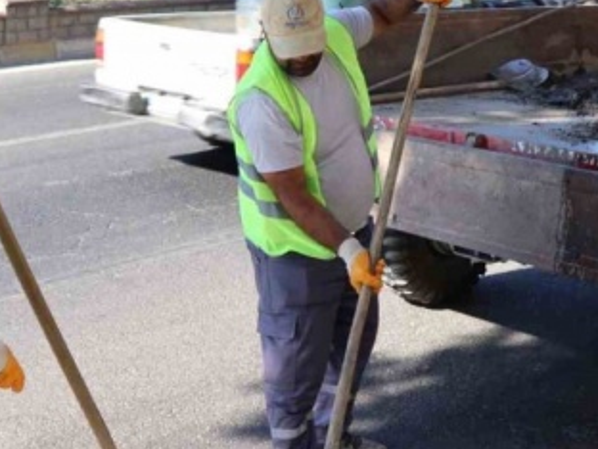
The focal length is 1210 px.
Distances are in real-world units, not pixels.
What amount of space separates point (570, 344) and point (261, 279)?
2.29 meters

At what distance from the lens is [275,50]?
354 cm

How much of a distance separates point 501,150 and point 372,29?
0.70m

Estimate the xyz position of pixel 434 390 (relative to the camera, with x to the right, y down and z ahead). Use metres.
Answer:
(0.56, 0.68, 5.03)

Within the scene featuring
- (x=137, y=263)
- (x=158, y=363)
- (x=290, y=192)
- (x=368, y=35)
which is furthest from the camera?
(x=137, y=263)

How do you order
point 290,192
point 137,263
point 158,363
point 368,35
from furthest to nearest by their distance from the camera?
point 137,263
point 158,363
point 368,35
point 290,192

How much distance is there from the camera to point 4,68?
47.2ft

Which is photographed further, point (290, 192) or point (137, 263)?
point (137, 263)

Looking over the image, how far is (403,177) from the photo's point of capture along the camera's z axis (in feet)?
16.1

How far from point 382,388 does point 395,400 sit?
0.40 feet

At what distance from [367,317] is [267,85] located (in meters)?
0.84

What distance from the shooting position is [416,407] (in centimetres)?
486

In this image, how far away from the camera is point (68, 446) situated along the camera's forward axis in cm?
447

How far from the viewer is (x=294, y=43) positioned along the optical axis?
3493mm

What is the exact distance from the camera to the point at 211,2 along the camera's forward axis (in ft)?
57.0

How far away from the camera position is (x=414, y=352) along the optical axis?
544cm

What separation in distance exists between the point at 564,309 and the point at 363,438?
73.6 inches

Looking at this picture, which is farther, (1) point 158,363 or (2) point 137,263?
(2) point 137,263

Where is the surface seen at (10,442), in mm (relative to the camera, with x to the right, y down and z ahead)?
(-1052, 792, 4501)

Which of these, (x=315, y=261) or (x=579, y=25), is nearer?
(x=315, y=261)

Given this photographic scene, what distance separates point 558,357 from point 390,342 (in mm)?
757

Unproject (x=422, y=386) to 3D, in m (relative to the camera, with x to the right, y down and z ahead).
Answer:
(0.51, 0.67, 5.06)

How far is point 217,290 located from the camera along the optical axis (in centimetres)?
622
